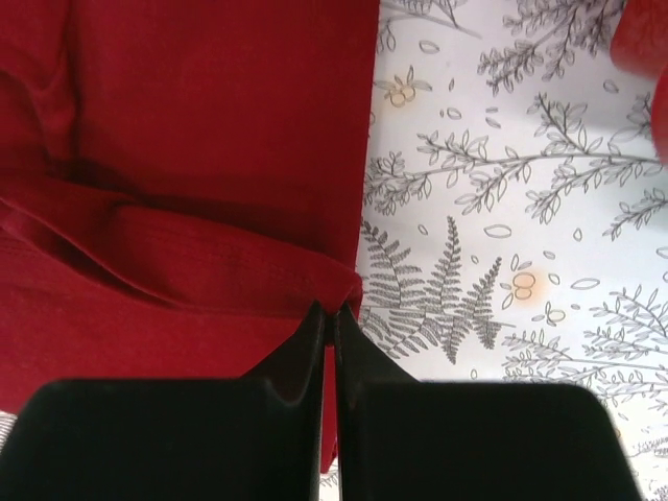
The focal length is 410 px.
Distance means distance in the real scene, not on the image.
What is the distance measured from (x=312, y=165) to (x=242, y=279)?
0.161 ft

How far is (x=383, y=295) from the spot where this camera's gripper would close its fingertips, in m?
0.043

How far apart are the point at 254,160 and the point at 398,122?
0.179 feet

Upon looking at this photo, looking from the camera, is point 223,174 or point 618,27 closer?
point 618,27

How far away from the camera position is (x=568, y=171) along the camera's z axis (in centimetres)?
14.8

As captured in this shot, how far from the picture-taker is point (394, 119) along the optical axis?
5.78 inches

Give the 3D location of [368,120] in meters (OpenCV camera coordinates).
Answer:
(0.012, -0.048, 0.145)

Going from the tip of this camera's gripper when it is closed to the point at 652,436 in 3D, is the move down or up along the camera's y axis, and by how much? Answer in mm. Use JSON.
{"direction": "down", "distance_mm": 74}

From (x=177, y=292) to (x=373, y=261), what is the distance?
0.080 metres

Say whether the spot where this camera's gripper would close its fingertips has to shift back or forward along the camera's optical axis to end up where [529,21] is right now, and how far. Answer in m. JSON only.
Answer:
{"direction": "back", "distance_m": 0.022}

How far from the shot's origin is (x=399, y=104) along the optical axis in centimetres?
14.4

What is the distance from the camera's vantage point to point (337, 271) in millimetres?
142

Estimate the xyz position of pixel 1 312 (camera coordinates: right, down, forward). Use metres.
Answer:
(-0.159, 0.027, 0.194)

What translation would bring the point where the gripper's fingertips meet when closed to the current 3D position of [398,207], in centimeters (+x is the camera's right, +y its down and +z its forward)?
(2.7, -3.8, 1.4)

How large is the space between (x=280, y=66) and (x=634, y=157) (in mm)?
127

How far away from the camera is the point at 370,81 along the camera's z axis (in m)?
0.139

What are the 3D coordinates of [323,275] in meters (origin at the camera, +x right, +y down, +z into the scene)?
(-0.004, 0.007, 0.142)

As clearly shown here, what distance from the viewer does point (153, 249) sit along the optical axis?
0.499 ft

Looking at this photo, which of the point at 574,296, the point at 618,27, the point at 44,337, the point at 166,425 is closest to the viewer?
the point at 166,425

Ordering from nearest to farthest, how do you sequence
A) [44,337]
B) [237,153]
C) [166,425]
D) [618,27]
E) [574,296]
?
[166,425], [618,27], [237,153], [574,296], [44,337]

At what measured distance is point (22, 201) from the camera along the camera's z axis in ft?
0.479

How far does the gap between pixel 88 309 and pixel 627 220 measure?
0.231m

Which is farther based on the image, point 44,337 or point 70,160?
point 44,337

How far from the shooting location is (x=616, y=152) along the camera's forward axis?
0.142 meters

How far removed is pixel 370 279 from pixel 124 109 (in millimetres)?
118

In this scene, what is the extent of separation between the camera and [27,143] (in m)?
0.156

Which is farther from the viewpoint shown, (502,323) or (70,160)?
(502,323)
